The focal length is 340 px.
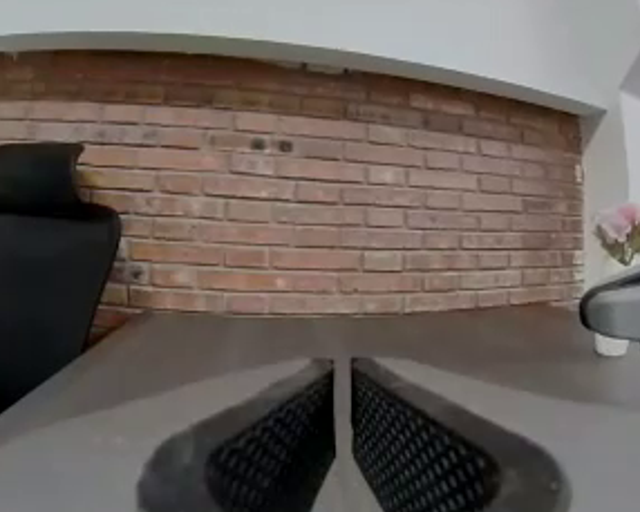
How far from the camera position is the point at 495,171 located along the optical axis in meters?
0.97

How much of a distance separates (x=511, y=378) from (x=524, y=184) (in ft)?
2.44

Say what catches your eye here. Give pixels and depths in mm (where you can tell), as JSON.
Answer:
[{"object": "brick wall", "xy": [294, 182], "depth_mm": 884}, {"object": "black office chair", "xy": [27, 282]}]

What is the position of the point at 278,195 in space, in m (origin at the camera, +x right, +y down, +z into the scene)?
(-0.111, -0.158, 0.882)

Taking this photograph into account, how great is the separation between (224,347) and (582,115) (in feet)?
4.43

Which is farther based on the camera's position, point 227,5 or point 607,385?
point 227,5

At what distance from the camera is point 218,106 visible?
32.86 inches

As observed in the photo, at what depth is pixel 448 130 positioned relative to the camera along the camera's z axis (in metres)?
0.94

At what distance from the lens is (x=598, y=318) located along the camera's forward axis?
0.16 meters

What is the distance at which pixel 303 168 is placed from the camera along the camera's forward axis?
2.905ft

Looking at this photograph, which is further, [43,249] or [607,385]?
[43,249]

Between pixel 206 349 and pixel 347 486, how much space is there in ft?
1.33

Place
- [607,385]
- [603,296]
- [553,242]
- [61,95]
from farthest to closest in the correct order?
[553,242], [61,95], [607,385], [603,296]

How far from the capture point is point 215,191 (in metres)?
0.86

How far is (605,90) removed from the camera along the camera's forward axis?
86.5 centimetres

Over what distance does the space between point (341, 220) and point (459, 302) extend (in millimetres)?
446

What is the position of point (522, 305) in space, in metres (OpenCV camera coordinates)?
(0.654, 0.183, 1.012)

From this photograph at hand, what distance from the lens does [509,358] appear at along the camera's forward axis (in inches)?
23.84
